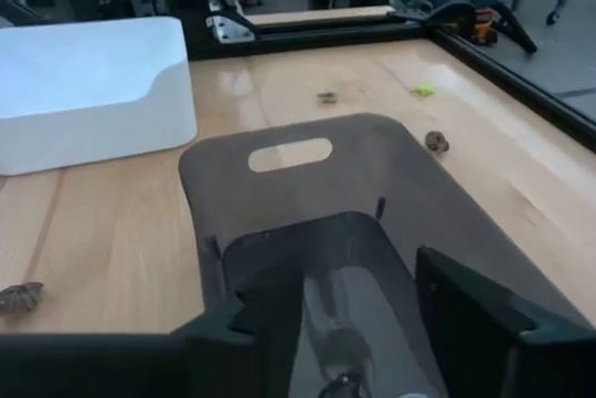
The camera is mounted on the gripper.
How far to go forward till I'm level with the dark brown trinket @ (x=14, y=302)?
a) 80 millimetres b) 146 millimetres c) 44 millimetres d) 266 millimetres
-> a) 80 millimetres
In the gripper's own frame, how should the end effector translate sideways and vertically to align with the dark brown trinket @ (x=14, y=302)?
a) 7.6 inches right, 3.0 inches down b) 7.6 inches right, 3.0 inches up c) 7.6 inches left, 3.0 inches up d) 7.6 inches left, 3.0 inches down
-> d) 7.6 inches left, 3.0 inches down
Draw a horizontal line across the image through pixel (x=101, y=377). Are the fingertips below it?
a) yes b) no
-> b) no
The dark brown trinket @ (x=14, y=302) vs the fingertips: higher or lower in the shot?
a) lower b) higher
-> a) lower
